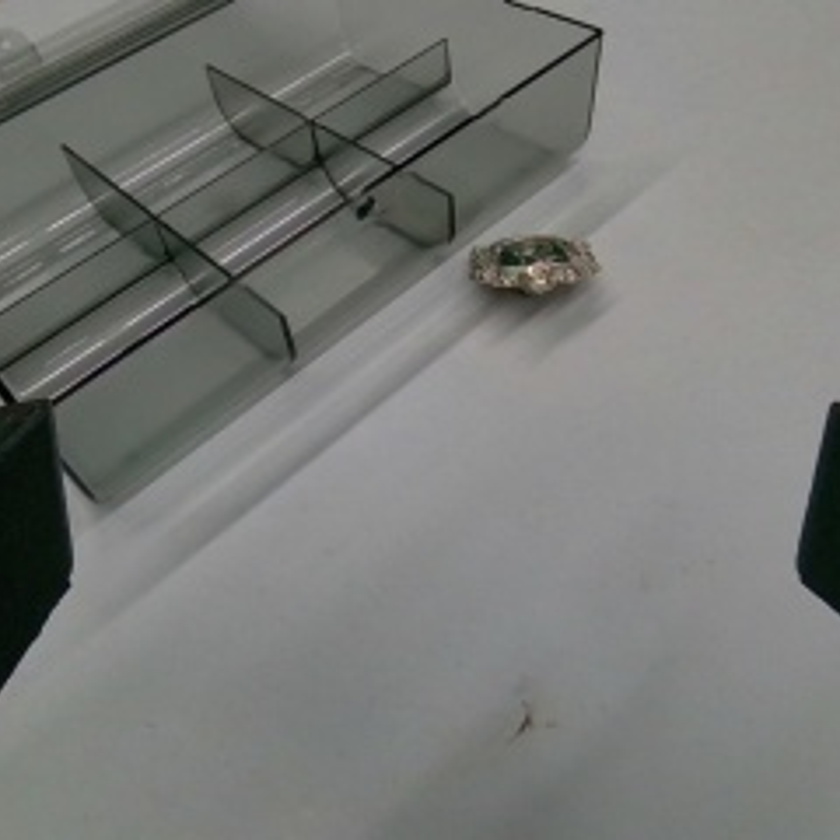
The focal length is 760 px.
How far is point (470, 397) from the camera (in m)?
0.194
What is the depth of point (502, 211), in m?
0.230
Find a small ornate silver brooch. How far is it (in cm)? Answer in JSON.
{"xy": [530, 264], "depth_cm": 20.3}
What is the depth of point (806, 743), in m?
0.138
